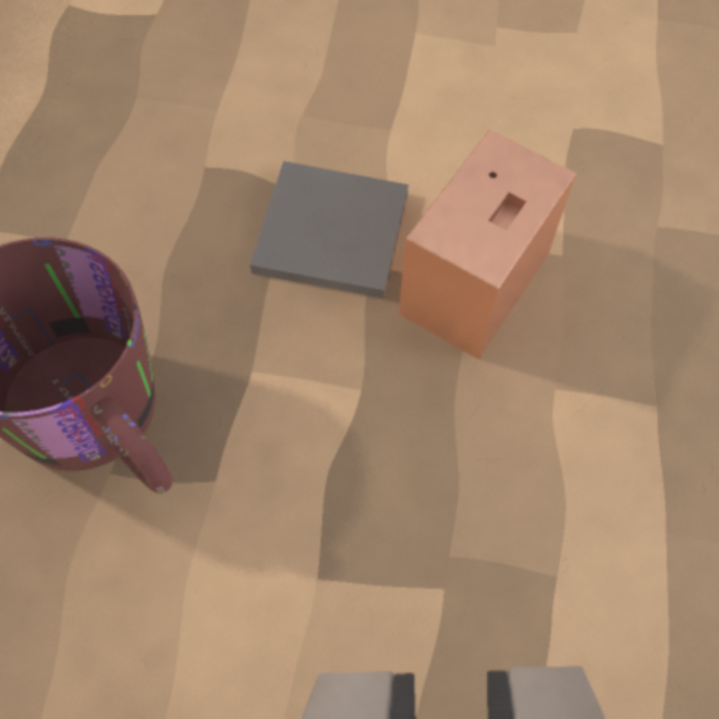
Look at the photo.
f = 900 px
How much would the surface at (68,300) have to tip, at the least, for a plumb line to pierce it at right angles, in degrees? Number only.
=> 84
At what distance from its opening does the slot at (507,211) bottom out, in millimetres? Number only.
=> 7
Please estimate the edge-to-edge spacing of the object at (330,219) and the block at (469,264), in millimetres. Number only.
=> 12
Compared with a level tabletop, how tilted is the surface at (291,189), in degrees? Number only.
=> 0
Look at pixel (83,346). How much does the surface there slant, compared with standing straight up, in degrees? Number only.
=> 89
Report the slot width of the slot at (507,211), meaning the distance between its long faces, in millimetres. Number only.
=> 10
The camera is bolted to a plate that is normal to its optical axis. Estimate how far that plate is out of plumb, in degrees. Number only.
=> 62
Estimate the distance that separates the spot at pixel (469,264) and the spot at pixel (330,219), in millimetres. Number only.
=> 115
